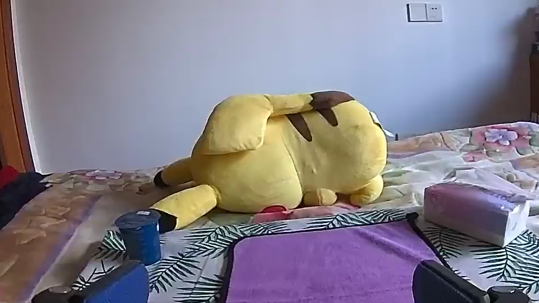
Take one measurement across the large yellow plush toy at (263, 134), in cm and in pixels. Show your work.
Physical size ≈ 20.9 cm
Opposite edges: (258, 95), (273, 205)
Size in the image = √((273 − 258)² + (205 − 95)²) = 111 px
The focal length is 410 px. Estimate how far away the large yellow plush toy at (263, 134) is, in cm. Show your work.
Distance from the camera = focal length × physical size ÷ size in the image = 410 × 20.9 ÷ 111 = 77.2 cm
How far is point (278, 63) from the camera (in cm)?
170.5
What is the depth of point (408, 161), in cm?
97.3
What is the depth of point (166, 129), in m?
1.767
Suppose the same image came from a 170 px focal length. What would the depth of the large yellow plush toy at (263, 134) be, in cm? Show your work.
Distance from the camera = focal length × physical size ÷ size in the image = 170 × 20.9 ÷ 111 = 32.0 cm
